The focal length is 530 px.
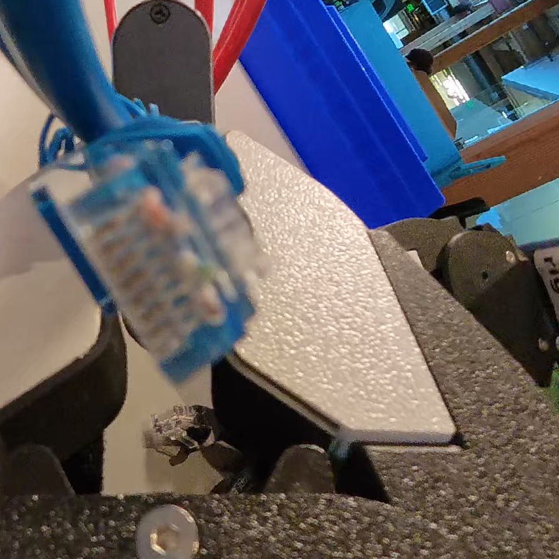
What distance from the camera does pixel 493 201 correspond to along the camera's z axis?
73.84 inches

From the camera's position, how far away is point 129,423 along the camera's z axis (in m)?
0.187

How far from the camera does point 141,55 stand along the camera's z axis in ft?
0.336

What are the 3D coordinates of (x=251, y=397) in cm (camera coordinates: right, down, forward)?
(-0.5, 1.5, 7.4)

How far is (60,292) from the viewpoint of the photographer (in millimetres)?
77

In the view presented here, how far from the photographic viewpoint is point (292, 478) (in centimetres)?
6.4

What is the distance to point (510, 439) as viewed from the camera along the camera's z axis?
73 mm

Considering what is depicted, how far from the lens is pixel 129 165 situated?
0.059 m

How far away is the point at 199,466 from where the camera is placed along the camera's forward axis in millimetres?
212

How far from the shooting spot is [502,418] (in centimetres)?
7.5
